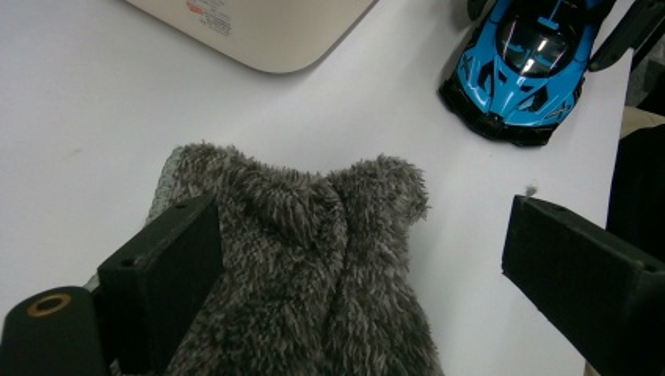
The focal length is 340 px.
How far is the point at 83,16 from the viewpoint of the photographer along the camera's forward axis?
209mm

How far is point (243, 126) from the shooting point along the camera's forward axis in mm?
185

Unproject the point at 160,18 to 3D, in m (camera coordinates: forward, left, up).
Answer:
(0.200, 0.102, 0.101)

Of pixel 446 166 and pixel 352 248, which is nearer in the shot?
pixel 352 248

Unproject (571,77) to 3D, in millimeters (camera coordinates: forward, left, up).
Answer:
(188, -133, 62)

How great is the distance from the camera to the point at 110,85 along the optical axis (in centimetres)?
18.9

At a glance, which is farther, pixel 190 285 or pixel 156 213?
pixel 156 213

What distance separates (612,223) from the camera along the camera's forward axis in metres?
0.27

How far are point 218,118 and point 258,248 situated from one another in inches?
3.53

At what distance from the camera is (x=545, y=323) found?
15.2 cm

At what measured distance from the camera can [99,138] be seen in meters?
0.17

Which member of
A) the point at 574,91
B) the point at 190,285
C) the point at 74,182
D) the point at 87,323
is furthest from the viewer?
the point at 574,91

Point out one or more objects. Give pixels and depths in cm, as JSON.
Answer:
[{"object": "fluffy cloth", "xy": [314, 259], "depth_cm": 12.2}, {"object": "car", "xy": [523, 66], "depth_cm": 18.8}]

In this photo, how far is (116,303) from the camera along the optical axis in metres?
0.06

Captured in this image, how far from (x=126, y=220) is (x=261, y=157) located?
0.07m

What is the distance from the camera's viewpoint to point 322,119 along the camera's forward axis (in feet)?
0.62

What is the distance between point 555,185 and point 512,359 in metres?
0.10
